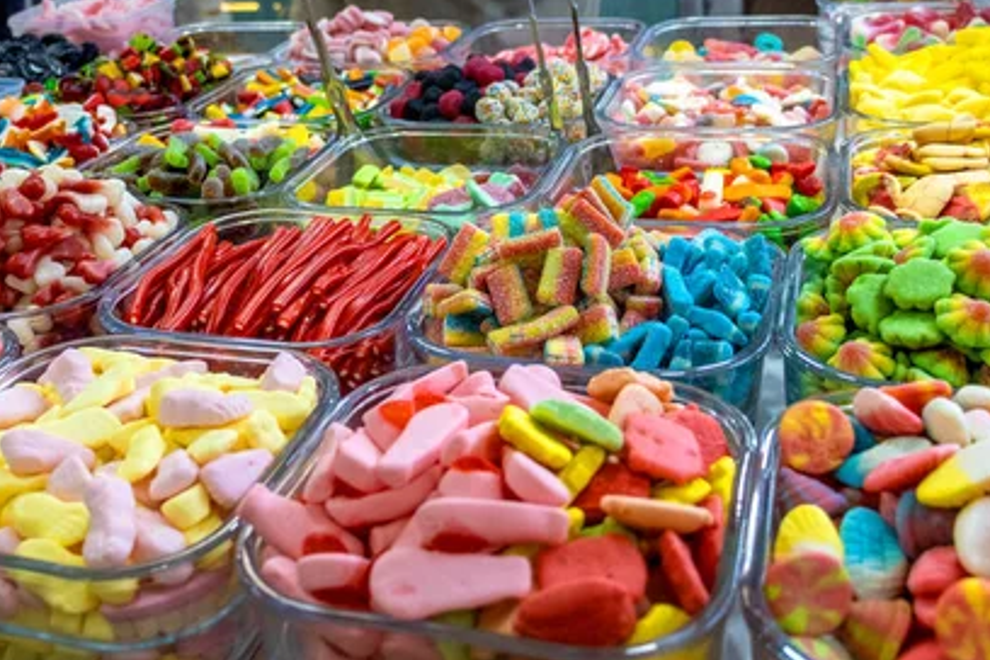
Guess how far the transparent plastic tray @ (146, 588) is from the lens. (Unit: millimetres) about 771 millimetres
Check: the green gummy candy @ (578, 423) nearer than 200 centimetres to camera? yes
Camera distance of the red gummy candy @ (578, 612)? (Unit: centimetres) about 68.8 centimetres
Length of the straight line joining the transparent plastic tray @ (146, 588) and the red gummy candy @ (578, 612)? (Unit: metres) about 0.199 metres
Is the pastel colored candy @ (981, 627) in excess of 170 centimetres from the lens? no
